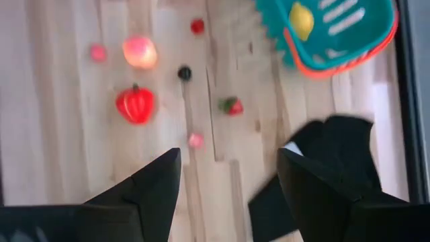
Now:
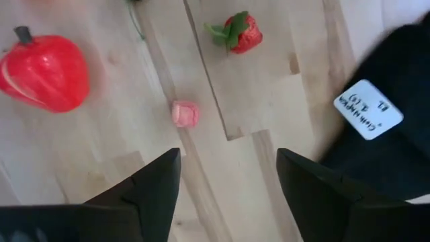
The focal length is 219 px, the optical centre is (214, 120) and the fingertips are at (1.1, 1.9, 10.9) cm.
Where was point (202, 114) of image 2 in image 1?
[204, 143]
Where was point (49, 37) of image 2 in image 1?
[143, 88]
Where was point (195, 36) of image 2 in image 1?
[209, 102]
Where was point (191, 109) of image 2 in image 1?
[198, 139]
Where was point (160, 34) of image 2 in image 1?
[192, 98]
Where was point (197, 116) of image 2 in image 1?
[201, 143]
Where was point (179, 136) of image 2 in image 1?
[189, 153]
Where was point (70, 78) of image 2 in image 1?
[146, 109]
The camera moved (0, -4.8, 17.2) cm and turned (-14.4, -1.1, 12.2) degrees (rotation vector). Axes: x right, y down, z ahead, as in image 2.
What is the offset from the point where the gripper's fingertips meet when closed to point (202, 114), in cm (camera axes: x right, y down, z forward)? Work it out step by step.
Same point in image 1: (204, 143)
Lens distortion: small
Corrected for the turn = (204, 143) rotated by (14.4, 1.1, -12.2) degrees = (207, 89)
Parallax in y = 89 - 114 = -25 px
Pixels from centre = 89 - 120 = -31 px
Depth = (focal length · move down - pixels from centre · move ahead) / parallax = (219 · (-4.8) - (-31) · 17.2) / (-25) = (-1051.2 - (-533.2)) / (-25) = -518 / (-25) = 20.7 cm
Right of the camera = (x - centre x) · depth / focal length = (202 - 214) · 20.7 / 219 = -1.1 cm
Down from the camera = (y - centre y) · depth / focal length = (114 - 120) · 20.7 / 219 = -0.6 cm
Offset = (right, down, depth) - fingertips = (-1.1, -0.6, 20.7) - (1.1, 1.9, 10.9) = (-2.2, -2.5, 9.8) cm
Between the fingers? no
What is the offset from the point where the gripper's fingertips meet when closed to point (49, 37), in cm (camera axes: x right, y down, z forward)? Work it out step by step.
Same point in image 1: (143, 88)
Lens distortion: small
Corrected for the turn = (143, 88) rotated by (14.4, 1.1, -12.2) degrees = (132, 46)
Parallax in x = 132 - 49 = 83 px
Pixels from centre = 132 - 214 = -82 px
Depth = (focal length · move right - pixels from centre · move ahead) / parallax = (219 · 0 - (-82) · 17.2) / 83 = (0 - (-1410.4)) / 83 = 1410.4 / 83 = 17.0 cm
Right of the camera ≈ -13.0 cm
Down from the camera ≈ -6.5 cm
Offset = (right, down, depth) - fingertips = (-13.0, -6.5, 17.0) - (1.1, 1.9, 10.9) = (-14.1, -8.4, 6.1) cm
Between the fingers? no
